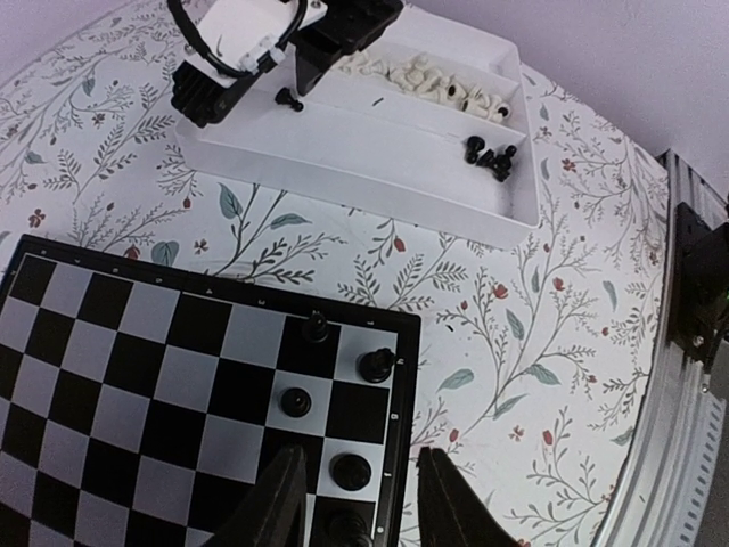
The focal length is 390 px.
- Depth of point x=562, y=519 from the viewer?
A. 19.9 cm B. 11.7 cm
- A
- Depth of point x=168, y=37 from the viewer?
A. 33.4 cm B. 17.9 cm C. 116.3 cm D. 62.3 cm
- A
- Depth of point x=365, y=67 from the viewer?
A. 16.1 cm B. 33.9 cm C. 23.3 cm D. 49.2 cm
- B
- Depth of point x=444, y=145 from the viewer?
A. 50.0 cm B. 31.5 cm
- B
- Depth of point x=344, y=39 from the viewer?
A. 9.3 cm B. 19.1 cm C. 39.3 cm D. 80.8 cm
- B
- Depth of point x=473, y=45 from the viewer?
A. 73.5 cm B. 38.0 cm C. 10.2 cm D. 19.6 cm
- B
